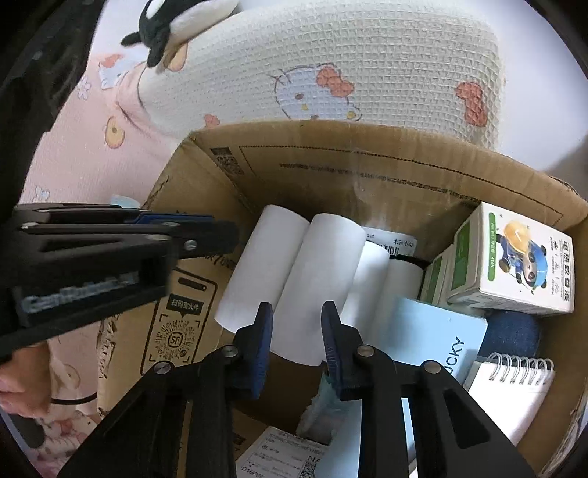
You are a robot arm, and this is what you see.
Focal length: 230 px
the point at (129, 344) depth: 12.1 cm.
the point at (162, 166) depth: 41.4 cm.
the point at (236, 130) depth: 12.6 cm.
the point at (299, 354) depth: 12.6 cm.
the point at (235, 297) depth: 15.2 cm.
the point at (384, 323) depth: 16.5 cm.
